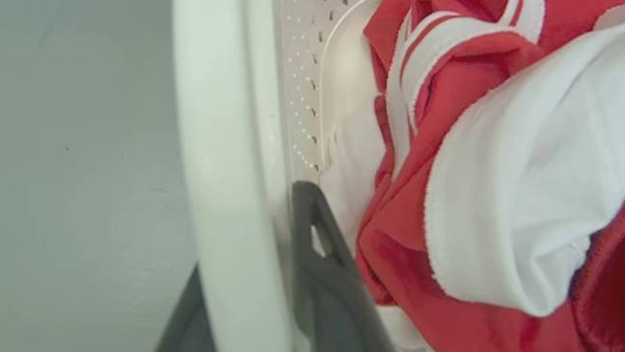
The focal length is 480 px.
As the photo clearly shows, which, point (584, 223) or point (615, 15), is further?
point (615, 15)

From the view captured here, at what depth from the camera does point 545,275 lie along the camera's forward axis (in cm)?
13.3

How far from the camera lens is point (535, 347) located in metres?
0.161

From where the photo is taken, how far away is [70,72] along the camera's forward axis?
0.815 feet

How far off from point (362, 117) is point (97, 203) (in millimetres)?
152

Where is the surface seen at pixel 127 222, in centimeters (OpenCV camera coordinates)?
(-9.8, 2.5, 24.2)

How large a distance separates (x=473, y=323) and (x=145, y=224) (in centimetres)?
16.6

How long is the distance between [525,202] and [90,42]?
23.0 cm

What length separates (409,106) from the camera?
158 millimetres

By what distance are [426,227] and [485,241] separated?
0.017 m

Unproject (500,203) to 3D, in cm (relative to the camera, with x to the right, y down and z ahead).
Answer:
(5.1, 0.7, 13.3)

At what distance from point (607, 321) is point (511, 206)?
0.066m

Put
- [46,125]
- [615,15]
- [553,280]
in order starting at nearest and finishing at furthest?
[553,280] < [615,15] < [46,125]

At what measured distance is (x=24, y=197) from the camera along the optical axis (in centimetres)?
23.9

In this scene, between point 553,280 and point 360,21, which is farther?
point 360,21

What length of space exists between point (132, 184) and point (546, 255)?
195 mm

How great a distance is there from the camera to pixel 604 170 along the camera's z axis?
0.137 metres

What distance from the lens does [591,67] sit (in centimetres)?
14.5

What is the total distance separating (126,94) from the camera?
24.9 centimetres

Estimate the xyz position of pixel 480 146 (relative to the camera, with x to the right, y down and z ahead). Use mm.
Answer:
(48, -8, 140)

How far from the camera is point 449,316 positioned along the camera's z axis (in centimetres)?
15.5

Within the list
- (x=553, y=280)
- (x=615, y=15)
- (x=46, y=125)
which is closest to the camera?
(x=553, y=280)

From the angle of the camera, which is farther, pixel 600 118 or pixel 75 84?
pixel 75 84
